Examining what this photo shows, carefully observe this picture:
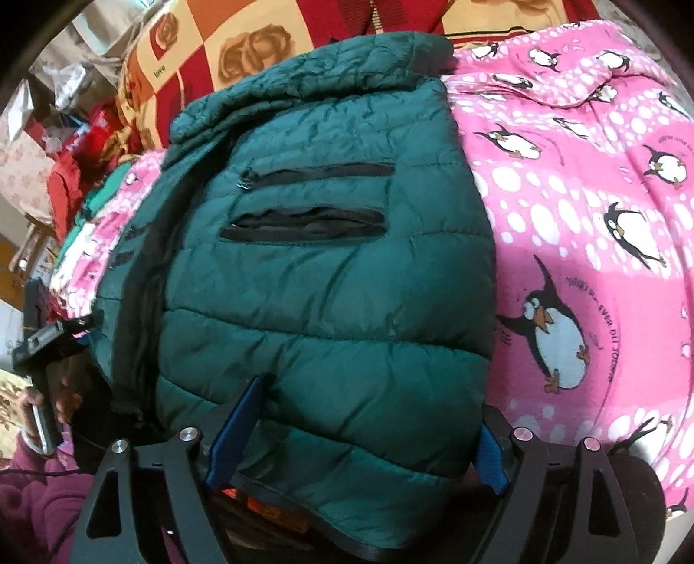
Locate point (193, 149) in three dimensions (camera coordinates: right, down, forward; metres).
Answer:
(-0.240, -0.244, 0.306)

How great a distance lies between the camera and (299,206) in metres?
0.145

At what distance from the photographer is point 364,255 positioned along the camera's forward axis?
0.374ft

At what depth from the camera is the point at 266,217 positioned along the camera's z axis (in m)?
0.151

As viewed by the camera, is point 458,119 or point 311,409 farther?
point 458,119

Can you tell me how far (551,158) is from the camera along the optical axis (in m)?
0.133

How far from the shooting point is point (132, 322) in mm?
170

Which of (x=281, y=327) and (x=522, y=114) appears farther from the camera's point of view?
(x=522, y=114)

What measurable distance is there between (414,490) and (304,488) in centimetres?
4.6

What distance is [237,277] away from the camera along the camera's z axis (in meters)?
0.138

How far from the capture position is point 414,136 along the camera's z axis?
140 millimetres

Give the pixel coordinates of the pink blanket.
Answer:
(586, 217)

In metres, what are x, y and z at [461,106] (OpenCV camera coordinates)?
(0.108, -0.195, 0.187)

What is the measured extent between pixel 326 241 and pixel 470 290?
0.229 ft

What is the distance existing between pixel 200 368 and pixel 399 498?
4.70 inches

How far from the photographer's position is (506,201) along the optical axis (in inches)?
5.05

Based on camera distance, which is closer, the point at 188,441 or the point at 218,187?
the point at 188,441

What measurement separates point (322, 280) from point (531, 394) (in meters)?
0.109

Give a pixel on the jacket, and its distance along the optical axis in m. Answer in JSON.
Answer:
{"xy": [325, 304], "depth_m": 0.112}
